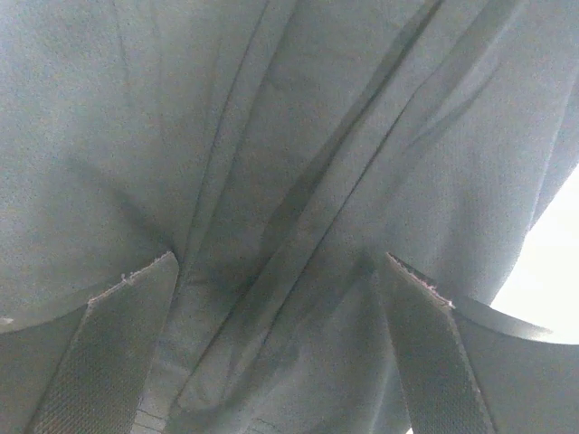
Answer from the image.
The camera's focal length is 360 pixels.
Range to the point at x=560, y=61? 0.148 meters
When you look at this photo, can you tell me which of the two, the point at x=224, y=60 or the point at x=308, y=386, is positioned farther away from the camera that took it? the point at x=308, y=386
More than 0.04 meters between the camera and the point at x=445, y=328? yes
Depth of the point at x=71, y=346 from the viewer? 0.081 meters
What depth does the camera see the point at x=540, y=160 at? 0.151 meters
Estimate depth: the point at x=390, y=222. 0.156 meters
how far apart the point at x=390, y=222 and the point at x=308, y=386 0.087 meters
